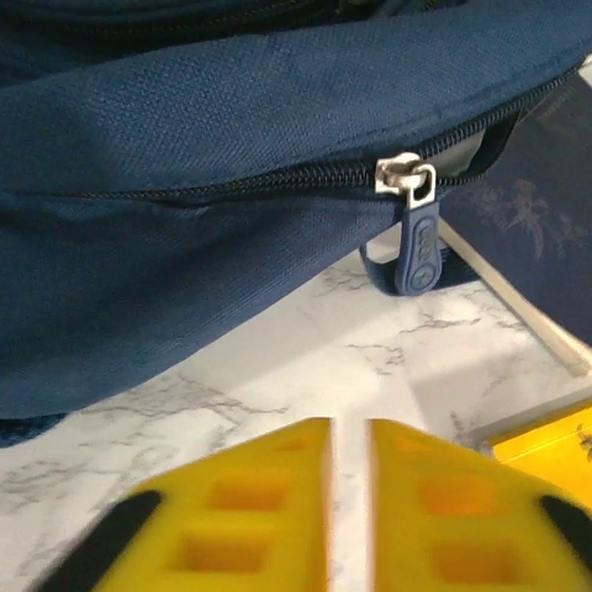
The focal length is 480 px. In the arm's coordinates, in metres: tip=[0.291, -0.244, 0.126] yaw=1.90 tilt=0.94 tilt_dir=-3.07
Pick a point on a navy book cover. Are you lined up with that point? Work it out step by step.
Navy book cover: pixel (587, 206)
Where the gripper would land, going straight down: (259, 465)
Offset right in the image ≈ 0.179 m
Offset up in the image ≈ 0.148 m
Image right, in the arm's axes = (cos(yaw), sin(yaw)) = (cos(1.90), sin(1.90)) = (-0.323, 0.946)
Image up, in the arm's axes = (-sin(yaw), cos(yaw)) = (-0.946, -0.323)
Move = offset right × image right + offset up × image up = 0.179 × (-0.323, 0.946) + 0.148 × (-0.946, -0.323) = (-0.198, 0.122) m
Goal = tip + move = (0.291, -0.244) + (-0.198, 0.122) = (0.093, -0.122) m
Distance to move = √((-0.198)² + 0.122²) = 0.233 m
Lined up (within 0.02 m)? 0.233 ≥ 0.02, so no
